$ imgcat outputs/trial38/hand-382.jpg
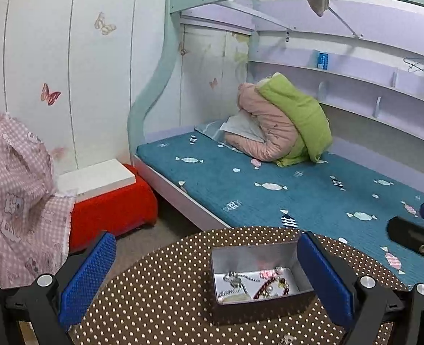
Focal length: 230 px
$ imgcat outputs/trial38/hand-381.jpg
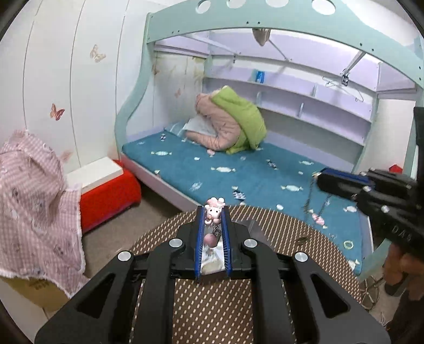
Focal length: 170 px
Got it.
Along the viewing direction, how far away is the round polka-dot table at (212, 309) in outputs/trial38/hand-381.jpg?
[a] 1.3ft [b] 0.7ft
b
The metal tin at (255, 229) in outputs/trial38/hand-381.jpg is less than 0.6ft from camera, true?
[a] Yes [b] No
b
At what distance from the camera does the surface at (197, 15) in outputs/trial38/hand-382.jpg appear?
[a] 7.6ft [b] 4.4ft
b
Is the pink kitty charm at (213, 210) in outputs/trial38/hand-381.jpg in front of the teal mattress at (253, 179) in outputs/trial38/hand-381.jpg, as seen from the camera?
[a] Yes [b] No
a
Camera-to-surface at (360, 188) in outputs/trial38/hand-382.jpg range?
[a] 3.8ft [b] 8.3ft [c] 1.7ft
a
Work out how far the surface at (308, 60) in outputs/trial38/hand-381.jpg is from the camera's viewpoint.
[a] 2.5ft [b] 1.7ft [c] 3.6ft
c
